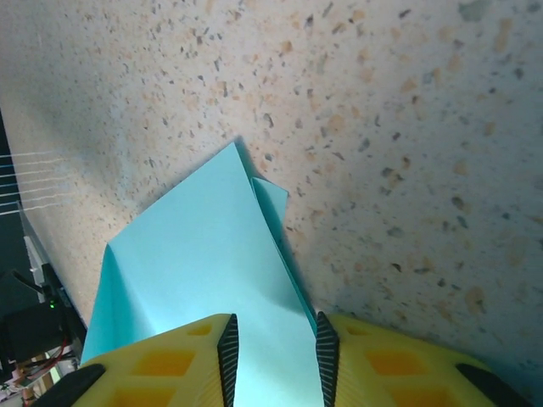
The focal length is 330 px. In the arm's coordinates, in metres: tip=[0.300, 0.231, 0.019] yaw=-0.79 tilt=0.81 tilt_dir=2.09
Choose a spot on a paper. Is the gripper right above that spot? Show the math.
Paper: pixel (203, 264)
Spot straight below the gripper: (303, 314)
Offset right in the picture ≈ -0.053 m
Offset up in the picture ≈ -0.001 m
Picture right, in the arm's axes = (cos(yaw), sin(yaw)) = (cos(-0.79), sin(-0.79)) = (0.704, -0.710)
Picture up, in the arm's axes = (-sin(yaw), cos(yaw)) = (0.710, 0.704)
Move = offset right × picture right + offset up × picture up = -0.053 × (0.704, -0.710) + (-0.001) × (0.710, 0.704) = (-0.038, 0.037) m
Goal = tip + move = (0.300, 0.231) + (-0.038, 0.037) = (0.262, 0.268) m
Length of the move = √((-0.038)² + 0.037²) = 0.053 m
Lined up (within 0.02 m)? 0.053 ≥ 0.02, so no
